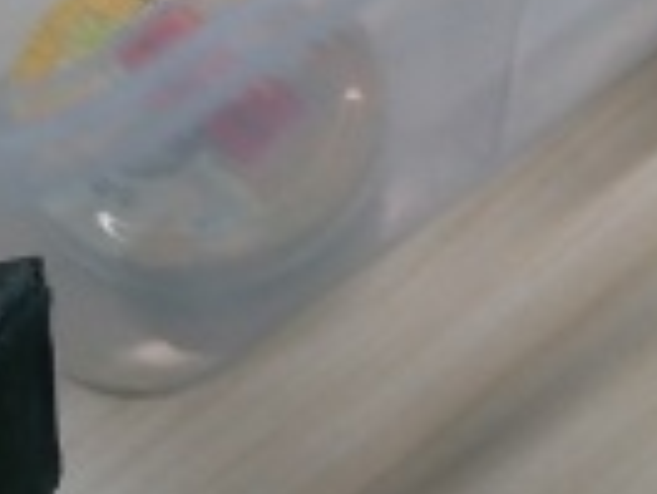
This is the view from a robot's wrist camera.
Please compute the straight-line distance between the spot at pixel <516, 279> and the spot at pixel <560, 254>. In metres, please. Answer in JSON. -> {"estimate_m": 0.010}
So how far away from us is the spot at pixel <298, 456> in this picture? In metres, please. Answer in JSON. -> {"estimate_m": 0.199}
What's the depth of the spot at pixel <501, 234> in this frame? In metres, please. Answer in JSON. -> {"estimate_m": 0.215}
How far does the camera sit from the spot at pixel <619, 412>? In metres, please. Answer in JSON. -> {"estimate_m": 0.199}
Who is nearer to the camera, the spot at pixel <550, 91> or the spot at pixel <619, 466>? Answer in JSON. -> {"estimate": "spot at pixel <619, 466>"}
